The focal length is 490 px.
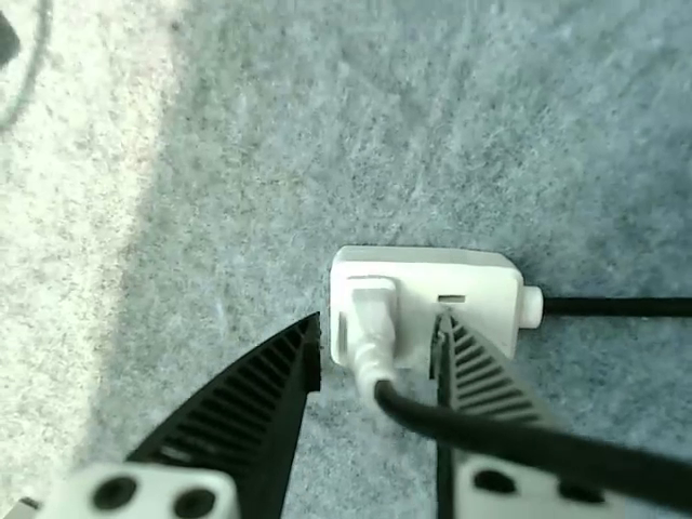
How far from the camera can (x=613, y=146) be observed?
6.17 inches

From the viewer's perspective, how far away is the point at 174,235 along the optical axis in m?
0.178

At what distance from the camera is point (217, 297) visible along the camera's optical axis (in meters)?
0.185

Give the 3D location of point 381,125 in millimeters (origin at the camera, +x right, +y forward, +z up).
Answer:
(12, 160, 44)

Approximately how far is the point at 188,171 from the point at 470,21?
10.4 cm

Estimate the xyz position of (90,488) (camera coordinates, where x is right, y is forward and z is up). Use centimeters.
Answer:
(-3.8, 7.3, -3.4)

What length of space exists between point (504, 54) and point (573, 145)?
0.037 metres

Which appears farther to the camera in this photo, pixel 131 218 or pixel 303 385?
pixel 131 218

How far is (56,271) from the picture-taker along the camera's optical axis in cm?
18.5

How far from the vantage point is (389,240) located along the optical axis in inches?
6.75

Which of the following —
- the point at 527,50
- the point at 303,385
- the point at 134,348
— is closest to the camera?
the point at 303,385

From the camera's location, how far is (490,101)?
0.510 feet

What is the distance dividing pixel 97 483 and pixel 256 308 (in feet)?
0.368

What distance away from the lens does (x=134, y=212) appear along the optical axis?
0.176 meters

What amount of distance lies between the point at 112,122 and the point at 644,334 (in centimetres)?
19.6

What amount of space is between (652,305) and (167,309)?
0.173m

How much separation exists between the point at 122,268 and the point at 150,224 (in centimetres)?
2.2

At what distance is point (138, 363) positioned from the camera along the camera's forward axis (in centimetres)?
19.7

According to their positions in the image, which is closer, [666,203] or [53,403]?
[666,203]

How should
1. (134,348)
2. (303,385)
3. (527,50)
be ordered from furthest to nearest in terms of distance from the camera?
(134,348), (527,50), (303,385)

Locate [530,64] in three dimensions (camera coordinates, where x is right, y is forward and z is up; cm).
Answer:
(5.7, 15.1, 6.0)

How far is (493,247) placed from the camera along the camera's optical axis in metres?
0.169

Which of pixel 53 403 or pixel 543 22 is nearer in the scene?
pixel 543 22
